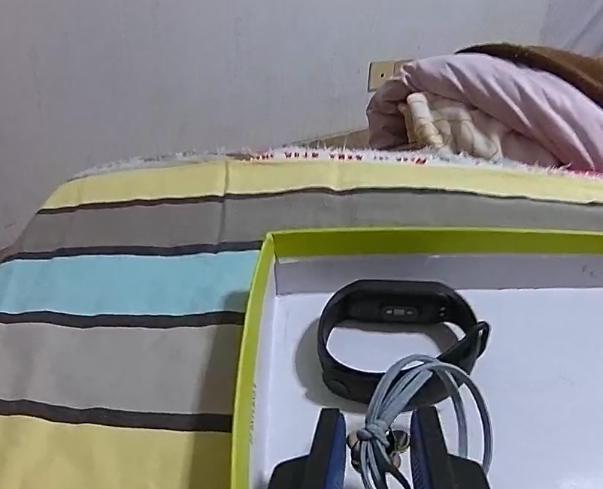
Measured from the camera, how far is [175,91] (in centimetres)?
107.5

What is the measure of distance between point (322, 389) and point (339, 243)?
0.207 ft

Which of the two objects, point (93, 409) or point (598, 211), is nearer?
point (93, 409)

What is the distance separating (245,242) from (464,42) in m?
1.432

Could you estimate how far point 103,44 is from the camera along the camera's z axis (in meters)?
0.926

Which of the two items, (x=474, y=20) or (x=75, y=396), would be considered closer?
(x=75, y=396)

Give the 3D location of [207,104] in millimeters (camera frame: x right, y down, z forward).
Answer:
(-245, -358, 1133)

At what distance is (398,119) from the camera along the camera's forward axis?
0.618 metres

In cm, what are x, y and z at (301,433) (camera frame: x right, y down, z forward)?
(-0.1, 6.5, 15.1)

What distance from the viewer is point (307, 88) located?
4.048 ft

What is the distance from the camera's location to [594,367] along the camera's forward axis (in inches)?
6.49

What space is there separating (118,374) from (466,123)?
1.620 feet

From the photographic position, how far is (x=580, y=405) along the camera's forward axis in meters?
0.151

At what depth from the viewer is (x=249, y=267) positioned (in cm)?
22.6

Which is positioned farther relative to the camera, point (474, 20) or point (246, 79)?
point (474, 20)

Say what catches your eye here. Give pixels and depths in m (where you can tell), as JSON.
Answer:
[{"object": "grey-blue cord bracelet", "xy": [377, 431]}, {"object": "striped bedspread", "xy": [97, 342], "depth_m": 0.191}, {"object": "rolled pink quilt", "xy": [503, 110], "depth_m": 0.500}, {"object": "black fitness band", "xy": [383, 342]}]

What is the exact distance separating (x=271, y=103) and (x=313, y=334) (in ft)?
3.634

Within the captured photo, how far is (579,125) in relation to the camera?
439 millimetres
